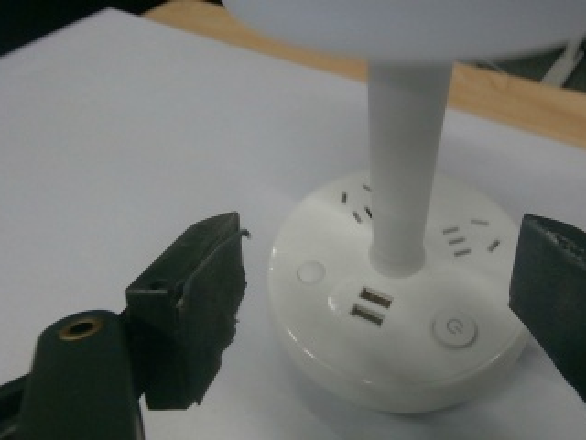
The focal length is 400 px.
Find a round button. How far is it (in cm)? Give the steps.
Pixel: (453, 323)
Endpoints: (446, 345), (462, 314)
Size in the image = √((462 − 446)² + (345 − 314)²) = 35 px
Real size ≈ 1.4 cm
Distance = focal length × real size ÷ size in the image = 400 × 1.4 ÷ 35 = 16.0 cm
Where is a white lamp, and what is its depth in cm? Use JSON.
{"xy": [400, 327], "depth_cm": 15.3}
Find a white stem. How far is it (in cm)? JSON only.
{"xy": [407, 87], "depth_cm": 10.4}
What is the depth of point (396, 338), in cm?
15.1
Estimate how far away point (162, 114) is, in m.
0.312
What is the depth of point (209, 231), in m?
0.086
